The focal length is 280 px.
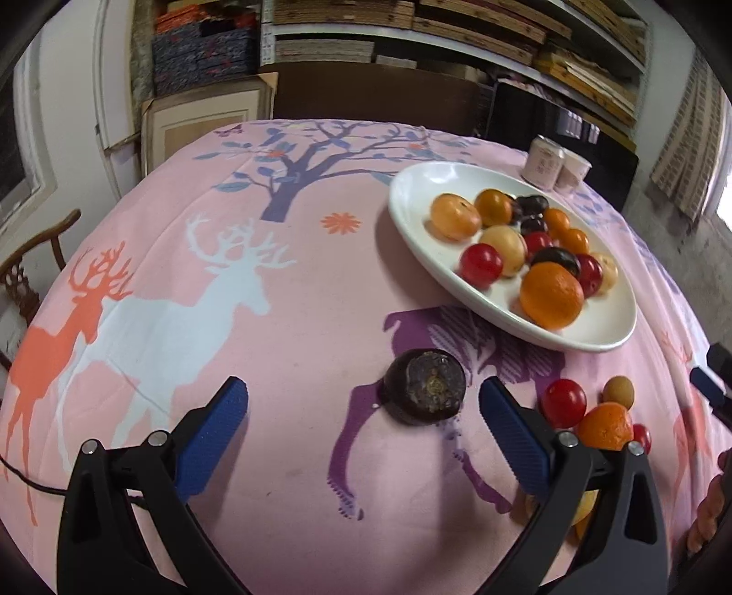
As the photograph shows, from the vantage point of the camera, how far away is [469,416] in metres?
0.134

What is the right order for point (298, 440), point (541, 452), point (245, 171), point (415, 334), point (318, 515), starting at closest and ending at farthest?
1. point (541, 452)
2. point (318, 515)
3. point (298, 440)
4. point (415, 334)
5. point (245, 171)

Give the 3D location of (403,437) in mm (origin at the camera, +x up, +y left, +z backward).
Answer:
(-66, -20, -125)

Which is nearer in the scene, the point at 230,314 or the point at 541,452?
the point at 541,452

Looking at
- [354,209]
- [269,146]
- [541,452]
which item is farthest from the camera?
[269,146]

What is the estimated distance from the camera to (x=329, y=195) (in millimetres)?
266

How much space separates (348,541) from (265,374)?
94 millimetres

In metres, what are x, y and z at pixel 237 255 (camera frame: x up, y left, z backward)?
(0.034, 0.093, -0.195)

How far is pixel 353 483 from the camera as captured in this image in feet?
0.353

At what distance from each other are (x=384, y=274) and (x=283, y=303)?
0.239 feet

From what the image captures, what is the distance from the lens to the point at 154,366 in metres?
0.126

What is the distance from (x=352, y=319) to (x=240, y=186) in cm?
21.2

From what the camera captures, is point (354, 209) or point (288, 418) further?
point (354, 209)

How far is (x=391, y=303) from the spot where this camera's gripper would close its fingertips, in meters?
0.064

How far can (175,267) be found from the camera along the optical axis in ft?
0.572

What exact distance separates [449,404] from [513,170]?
49.8cm

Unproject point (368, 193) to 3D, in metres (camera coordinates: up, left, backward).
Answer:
(0.111, -0.006, -0.274)

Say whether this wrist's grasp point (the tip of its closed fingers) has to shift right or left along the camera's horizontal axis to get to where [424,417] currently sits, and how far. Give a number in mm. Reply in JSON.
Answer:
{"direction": "right", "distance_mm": 27}

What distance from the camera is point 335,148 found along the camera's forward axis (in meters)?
0.365

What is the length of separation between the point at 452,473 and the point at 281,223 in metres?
0.222

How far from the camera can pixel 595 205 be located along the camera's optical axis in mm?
389

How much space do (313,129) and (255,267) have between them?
14.71 inches

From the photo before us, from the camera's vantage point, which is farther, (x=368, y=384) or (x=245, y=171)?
(x=245, y=171)

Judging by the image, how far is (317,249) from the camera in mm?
210

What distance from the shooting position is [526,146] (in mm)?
902

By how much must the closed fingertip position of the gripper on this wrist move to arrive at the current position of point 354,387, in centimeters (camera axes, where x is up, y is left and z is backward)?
(-1.0, 0.4, -1.0)

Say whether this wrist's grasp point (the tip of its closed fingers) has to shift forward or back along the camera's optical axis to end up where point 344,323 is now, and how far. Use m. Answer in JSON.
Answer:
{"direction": "forward", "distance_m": 0.037}
